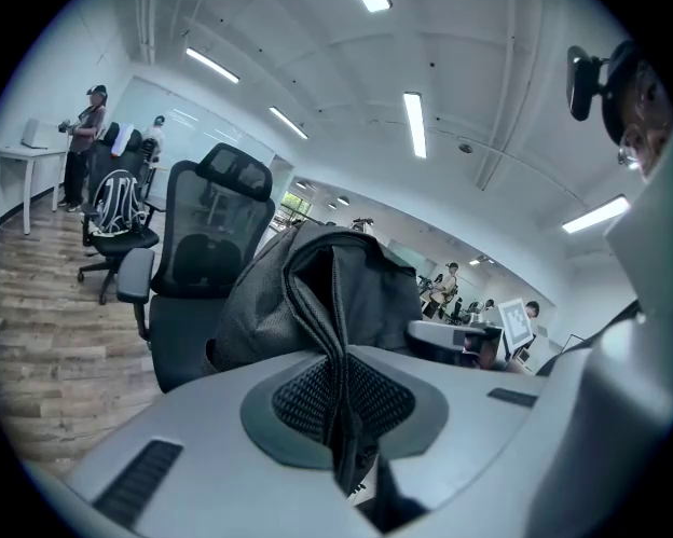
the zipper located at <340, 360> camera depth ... 9 cm
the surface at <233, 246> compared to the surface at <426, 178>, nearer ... the surface at <233, 246>
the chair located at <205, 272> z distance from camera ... 67 cm
